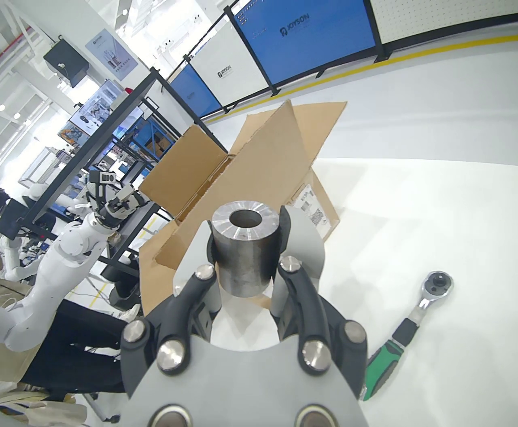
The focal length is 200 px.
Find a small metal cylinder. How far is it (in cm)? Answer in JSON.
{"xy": [257, 258], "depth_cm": 10.4}
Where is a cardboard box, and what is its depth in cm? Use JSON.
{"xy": [267, 166], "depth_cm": 24.9}
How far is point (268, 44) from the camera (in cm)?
224.8
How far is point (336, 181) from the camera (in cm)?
46.3
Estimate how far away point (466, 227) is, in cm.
26.8
